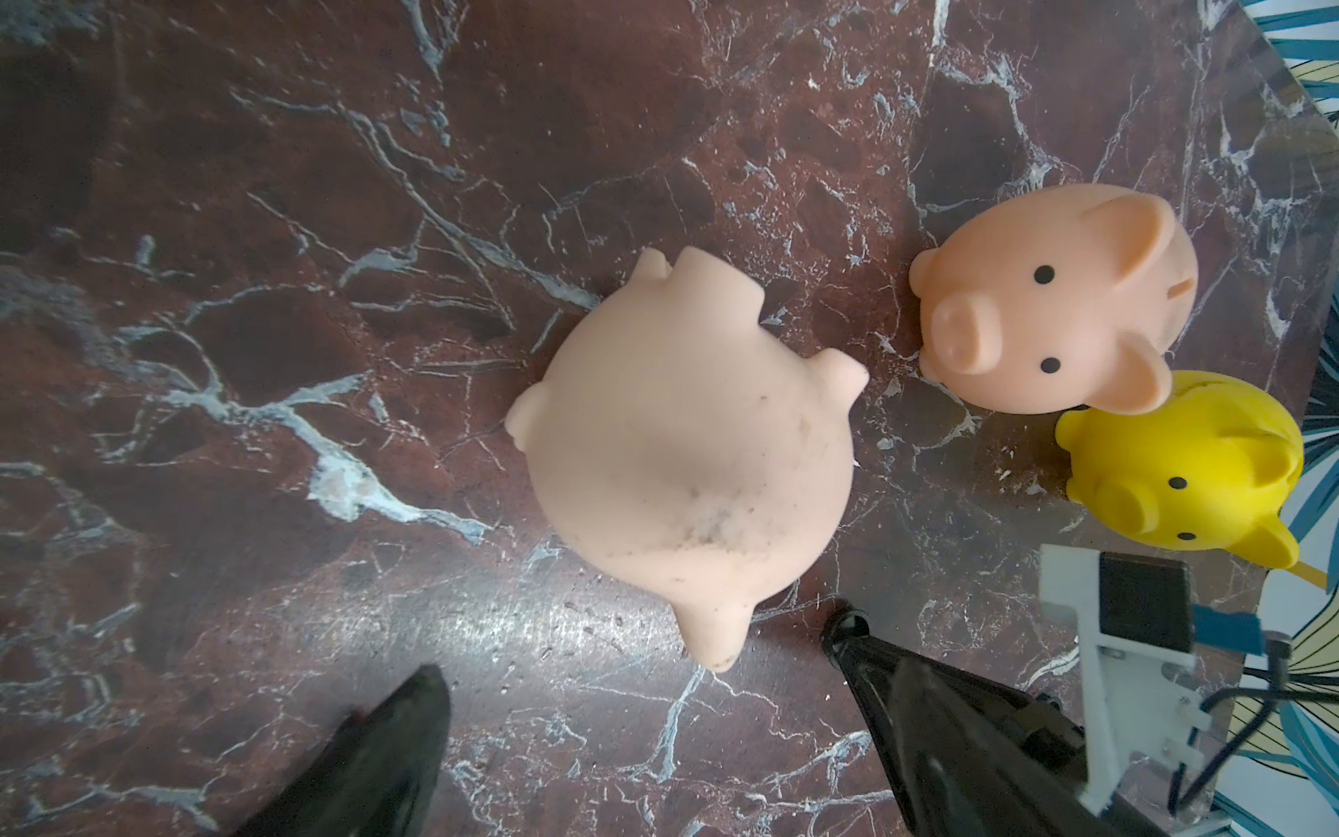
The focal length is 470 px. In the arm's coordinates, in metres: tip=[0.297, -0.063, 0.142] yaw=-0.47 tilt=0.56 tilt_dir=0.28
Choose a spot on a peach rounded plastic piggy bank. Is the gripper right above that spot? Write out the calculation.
Peach rounded plastic piggy bank: at (681, 431)
Going straight down, the gripper lands at: (594, 577)
Gap right in the picture ≈ 0.018 m
Gap up in the picture ≈ 0.044 m
Picture right, in the arm's axes = (cos(yaw), sin(yaw)) = (cos(-0.47), sin(-0.47)) = (0.892, -0.453)
Picture up, in the arm's axes = (-sin(yaw), cos(yaw)) = (0.453, 0.892)
Move = gap right × picture right + gap up × picture up = 0.018 × (0.892, -0.453) + 0.044 × (0.453, 0.892) = (0.036, 0.031) m
Target = tip + move = (0.297, -0.063) + (0.036, 0.031) = (0.333, -0.032) m
Length of the move = √(0.036² + 0.031²) = 0.048 m
Lined up (within 0.02 m)? 0.048 ≥ 0.02, so no
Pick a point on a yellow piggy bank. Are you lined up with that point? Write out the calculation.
Yellow piggy bank: at (1188, 475)
Going straight down, the gripper lands at: (594, 577)
Gap right in the picture ≈ 0.356 m
Gap up in the picture ≈ -0.002 m
Picture right, in the arm's axes = (cos(yaw), sin(yaw)) = (cos(-0.47), sin(-0.47)) = (0.892, -0.453)
Picture up, in the arm's axes = (-sin(yaw), cos(yaw)) = (0.453, 0.892)
Move = gap right × picture right + gap up × picture up = 0.356 × (0.892, -0.453) + (-0.002) × (0.453, 0.892) = (0.317, -0.163) m
Target = tip + move = (0.297, -0.063) + (0.317, -0.163) = (0.614, -0.226) m
Length of the move = √(0.317² + (-0.163)²) = 0.356 m
Lined up (within 0.02 m)? 0.356 ≥ 0.02, so no
